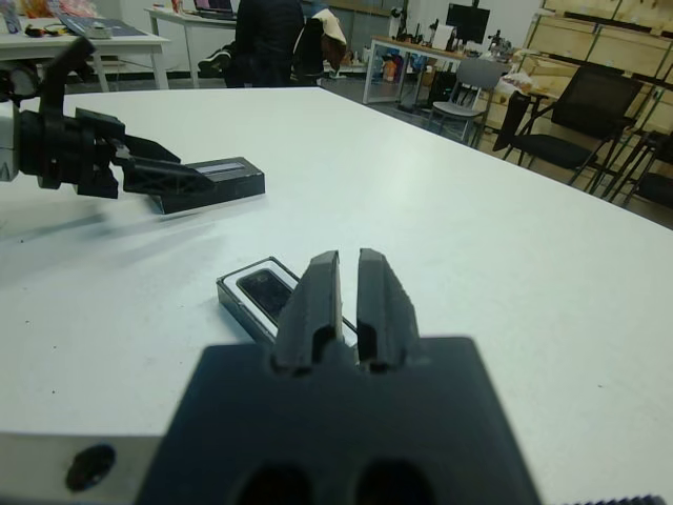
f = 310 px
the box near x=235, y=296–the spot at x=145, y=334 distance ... 6.1 centimetres
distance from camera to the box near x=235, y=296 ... 21.0 centimetres
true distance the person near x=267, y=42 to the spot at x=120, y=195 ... 210.4 centimetres
